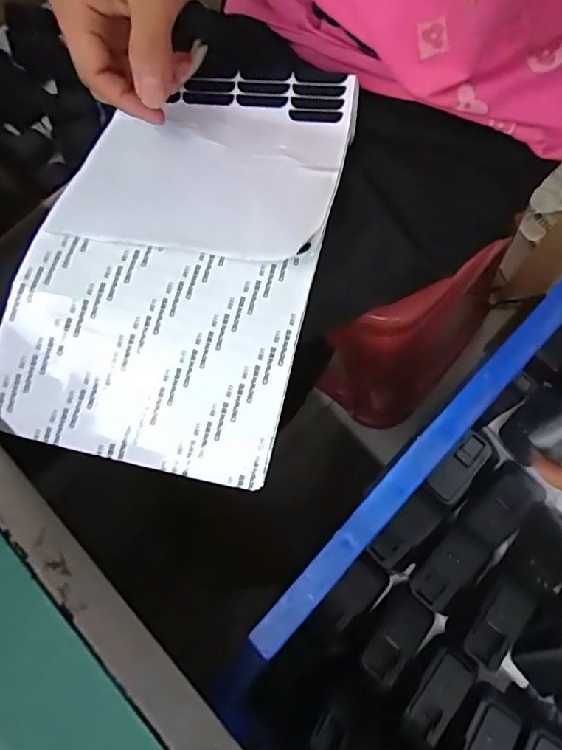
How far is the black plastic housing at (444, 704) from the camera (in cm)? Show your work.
Opposite edges: (462, 657), (414, 737)
Actual size ~ 6.9 cm
Size in the image = sqrt((462 - 414)**2 + (737 - 657)**2) = 93 px
Focal length ~ 540 px
Depth = focal length * actual size / size in the image = 540 * 6.9 / 93 = 40.1 cm
